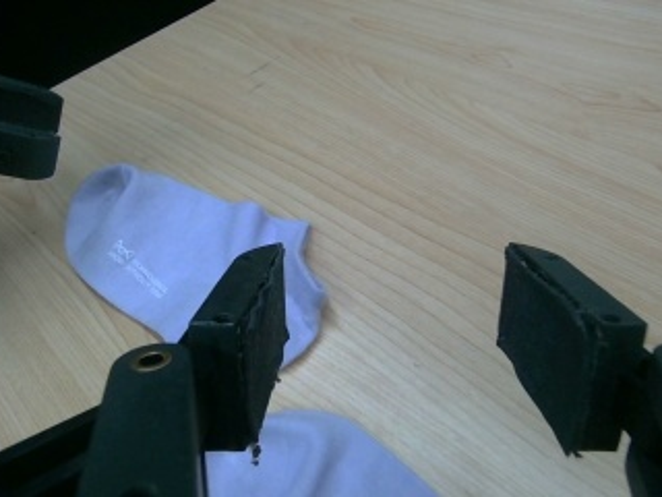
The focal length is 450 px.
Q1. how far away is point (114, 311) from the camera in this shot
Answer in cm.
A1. The distance between the lens and point (114, 311) is 23.2 centimeters.

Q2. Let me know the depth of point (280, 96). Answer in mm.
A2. Point (280, 96) appears at a camera distance of 331 millimeters.

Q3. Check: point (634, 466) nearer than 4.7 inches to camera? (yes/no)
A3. yes

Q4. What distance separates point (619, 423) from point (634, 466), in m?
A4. Point (619, 423) and point (634, 466) sit about 0.007 meters from each other.

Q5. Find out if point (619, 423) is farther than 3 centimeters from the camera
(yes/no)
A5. yes

